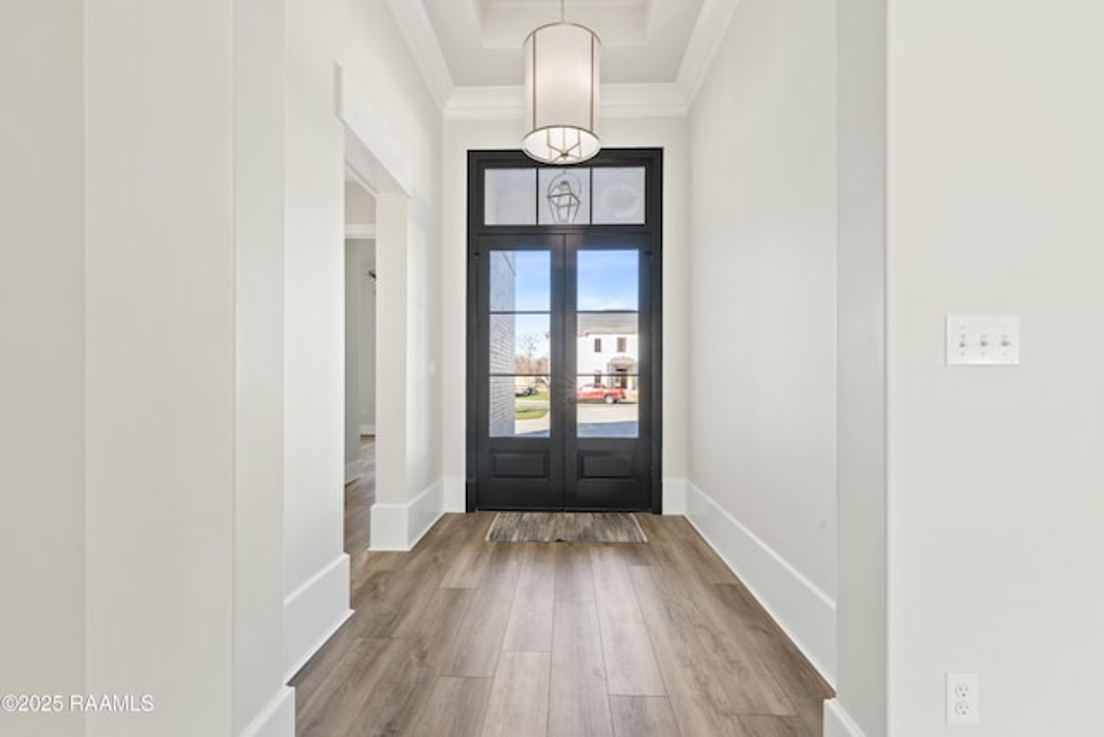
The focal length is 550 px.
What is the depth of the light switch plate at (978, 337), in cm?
123.5
